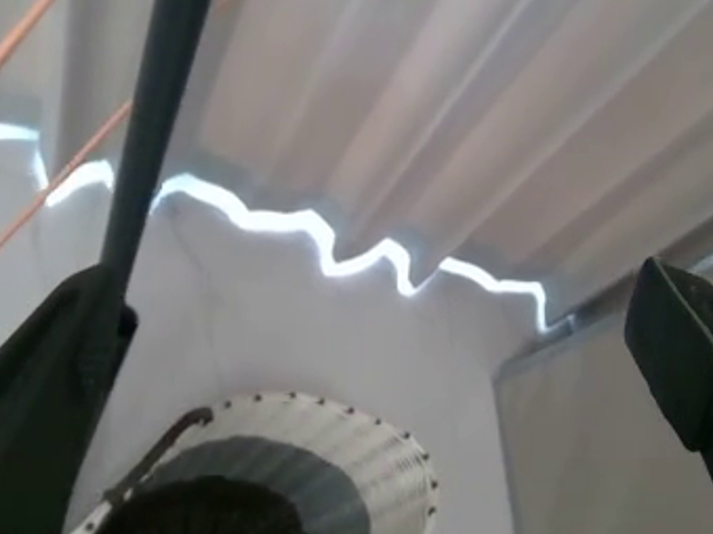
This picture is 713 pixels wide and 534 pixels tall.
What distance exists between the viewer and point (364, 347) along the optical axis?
4.627 feet

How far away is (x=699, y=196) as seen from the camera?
1309 mm

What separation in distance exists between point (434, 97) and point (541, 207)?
1.260 feet

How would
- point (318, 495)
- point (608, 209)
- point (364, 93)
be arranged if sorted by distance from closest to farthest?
point (318, 495) < point (364, 93) < point (608, 209)

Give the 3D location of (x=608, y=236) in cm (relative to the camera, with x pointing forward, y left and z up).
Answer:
(145.3, -52.9, 6.3)

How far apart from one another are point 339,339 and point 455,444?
32.2cm

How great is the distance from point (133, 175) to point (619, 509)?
3.657 feet

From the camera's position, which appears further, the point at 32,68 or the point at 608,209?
the point at 608,209

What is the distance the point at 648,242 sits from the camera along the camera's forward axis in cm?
145.3

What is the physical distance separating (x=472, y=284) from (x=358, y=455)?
31.76 inches

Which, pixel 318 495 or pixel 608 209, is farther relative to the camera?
pixel 608 209

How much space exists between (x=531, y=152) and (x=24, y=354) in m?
1.170

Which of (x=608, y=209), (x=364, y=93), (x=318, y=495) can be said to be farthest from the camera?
(x=608, y=209)

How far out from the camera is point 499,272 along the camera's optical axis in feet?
5.278

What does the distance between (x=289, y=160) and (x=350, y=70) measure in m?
0.245

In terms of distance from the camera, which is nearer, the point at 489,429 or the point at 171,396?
the point at 171,396

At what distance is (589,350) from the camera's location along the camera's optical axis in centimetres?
134.2

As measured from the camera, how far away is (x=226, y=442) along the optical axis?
0.877m

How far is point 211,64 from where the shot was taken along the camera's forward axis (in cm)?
108.3

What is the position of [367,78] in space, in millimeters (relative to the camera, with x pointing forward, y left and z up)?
(1147, -16, 312)

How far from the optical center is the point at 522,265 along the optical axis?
1577 mm

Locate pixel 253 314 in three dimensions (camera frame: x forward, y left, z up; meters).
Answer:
(1.335, 0.204, -0.094)

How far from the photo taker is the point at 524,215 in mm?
1415
